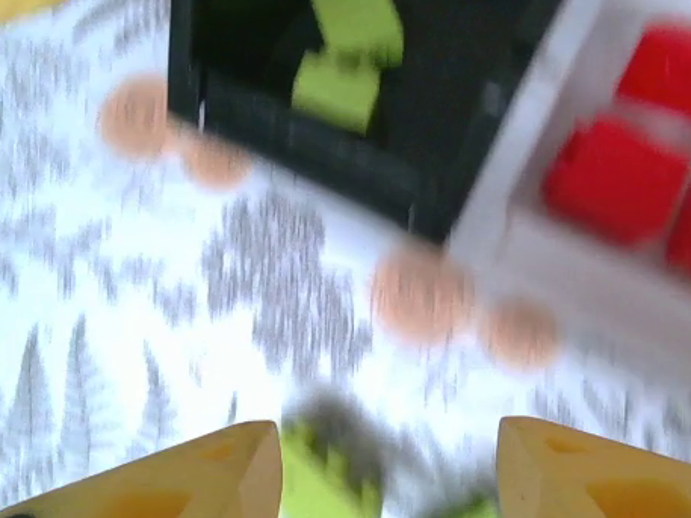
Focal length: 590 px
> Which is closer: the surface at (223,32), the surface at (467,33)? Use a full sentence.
Measured from the camera, the closer of the surface at (223,32) and the surface at (467,33) is the surface at (223,32).
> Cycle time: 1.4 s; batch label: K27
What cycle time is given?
The cycle time given is 1.4 s.
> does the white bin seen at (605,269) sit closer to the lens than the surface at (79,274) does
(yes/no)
Yes
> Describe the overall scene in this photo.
A blurry view looks down on a white surface with a grey leafy pattern. A black container with yellow-green pieces sits beside a white one holding red pieces, and some round, peach-coloured shapes lie along their edges. Two yellow-orange gripper fingers reach in from the bottom, with more yellow-green pieces near them.
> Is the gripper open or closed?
The gripper is open, with a wide gap between its two fingers.
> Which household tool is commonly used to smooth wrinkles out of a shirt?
A clothes iron is commonly used to smooth wrinkles out of a shirt.
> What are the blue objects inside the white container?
They're red, not blue.
